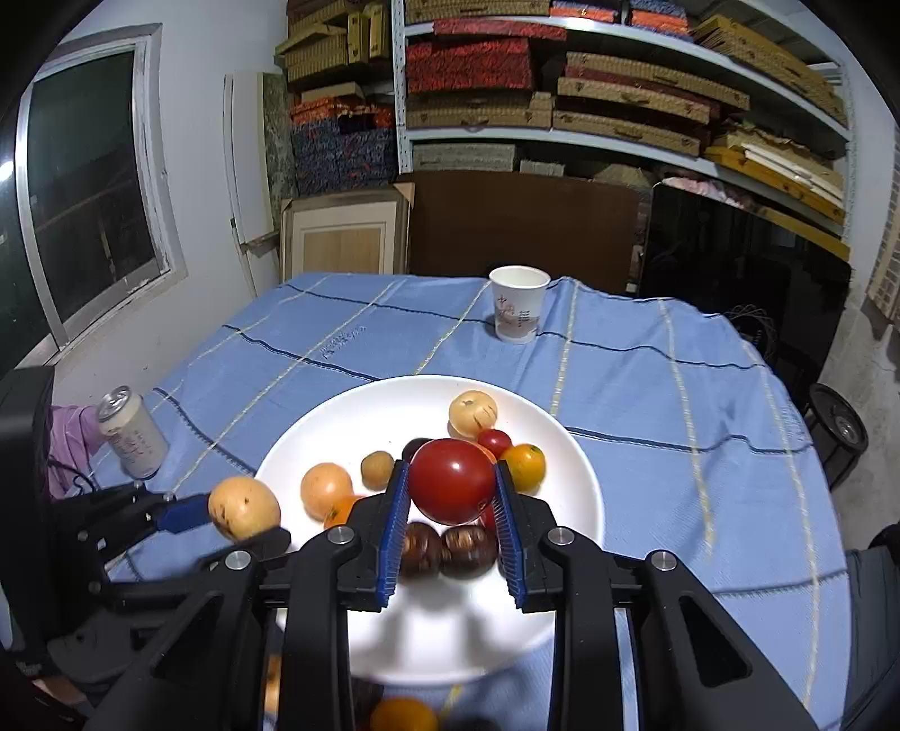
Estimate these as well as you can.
closest to cam between the white plate at column 580, row 484 and the pear at column 243, row 506?
Going with the pear.

How wide is the paper cup at column 518, row 312, so I know how far to open the claw in m?
The paper cup at column 518, row 312: about 0.061 m.

Now find how far the white plate at column 580, row 484 is from the pear at column 243, row 506. (in m)
Estimated: 0.218 m.

Taking depth into account, what's the distance between the paper cup at column 518, row 312 and the red tomato at column 453, row 481 in m?
Roughly 0.327 m in a straight line.

Give the depth of the red tomato at column 453, row 481 relative to the camera. (in m)
The depth is 0.109 m.

